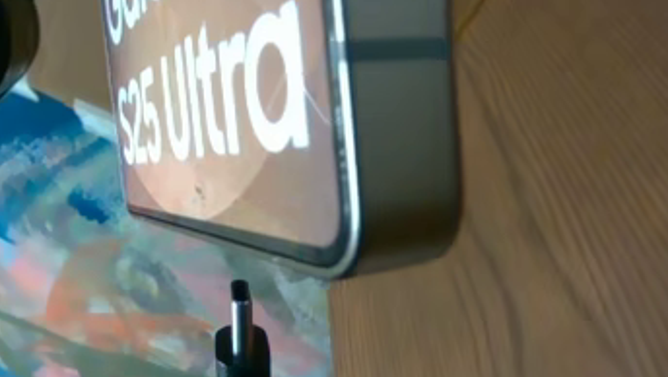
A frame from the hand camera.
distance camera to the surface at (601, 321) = 38 centimetres.
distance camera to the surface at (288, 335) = 101 centimetres.
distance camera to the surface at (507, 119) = 55 centimetres.
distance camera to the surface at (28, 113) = 75 centimetres.
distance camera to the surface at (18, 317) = 97 centimetres.
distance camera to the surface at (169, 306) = 97 centimetres.
